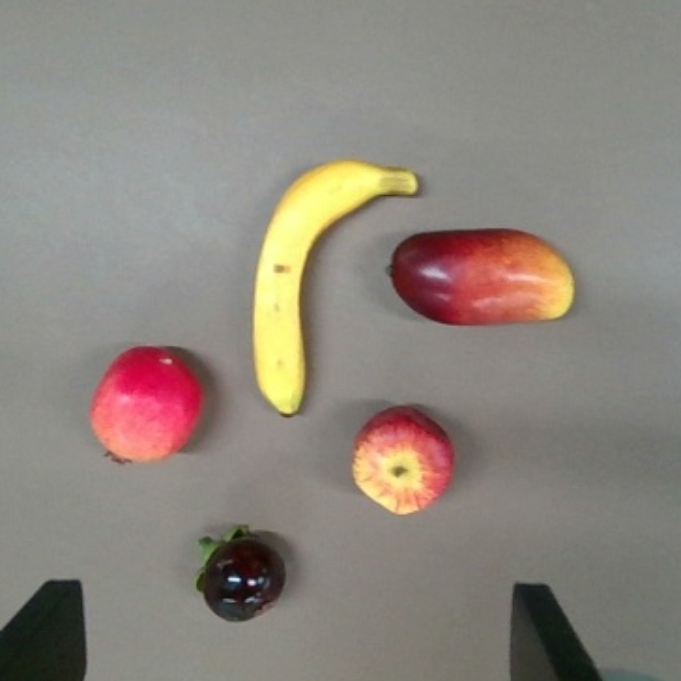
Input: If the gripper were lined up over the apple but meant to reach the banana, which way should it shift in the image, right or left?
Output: left
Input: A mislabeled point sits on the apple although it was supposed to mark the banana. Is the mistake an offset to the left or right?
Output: right
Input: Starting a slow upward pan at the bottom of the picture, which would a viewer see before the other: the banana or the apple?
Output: the apple
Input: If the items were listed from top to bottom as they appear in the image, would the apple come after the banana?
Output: yes
